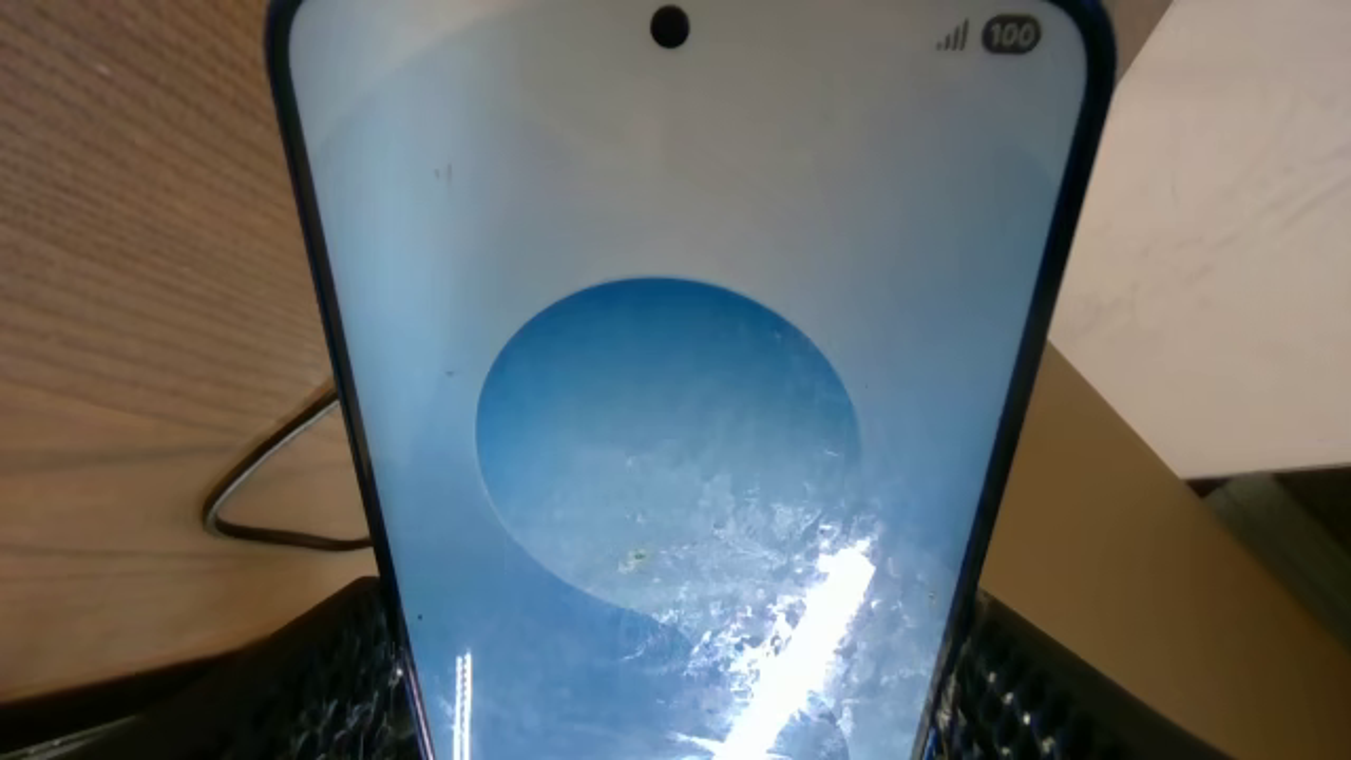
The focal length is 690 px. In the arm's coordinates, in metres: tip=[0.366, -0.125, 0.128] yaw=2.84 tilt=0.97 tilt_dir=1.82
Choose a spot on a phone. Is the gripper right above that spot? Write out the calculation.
Phone: at (687, 220)
Where the gripper would land: (674, 623)
Offset right in the picture ≈ 0.022 m
Offset up in the picture ≈ 0.047 m
Picture right, in the arm's axes = (cos(yaw), sin(yaw)) = (cos(2.84), sin(2.84)) = (-0.955, 0.297)
Picture up, in the arm's axes = (-sin(yaw), cos(yaw)) = (-0.297, -0.955)
Move = offset right · picture right + offset up · picture up = 0.022 · (-0.955, 0.297) + 0.047 · (-0.297, -0.955) = (-0.035, -0.038) m
Target = tip + move = (0.366, -0.125) + (-0.035, -0.038) = (0.331, -0.163) m
Length of the move = √((-0.035)² + (-0.038)²) = 0.052 m
Lined up (within 0.02 m)? 0.052 ≥ 0.02, so no
